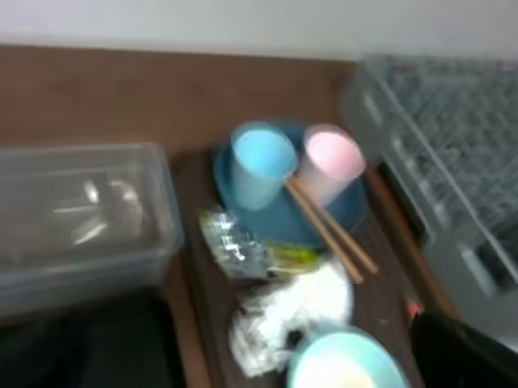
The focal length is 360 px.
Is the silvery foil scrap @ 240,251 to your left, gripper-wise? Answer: Yes.
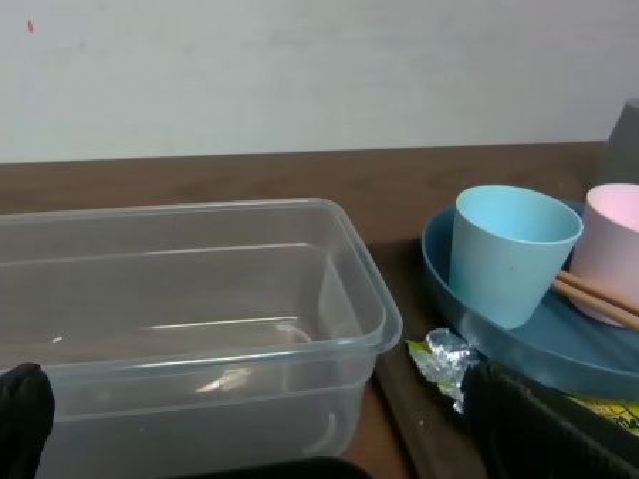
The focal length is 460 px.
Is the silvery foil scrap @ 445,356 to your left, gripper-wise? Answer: No.
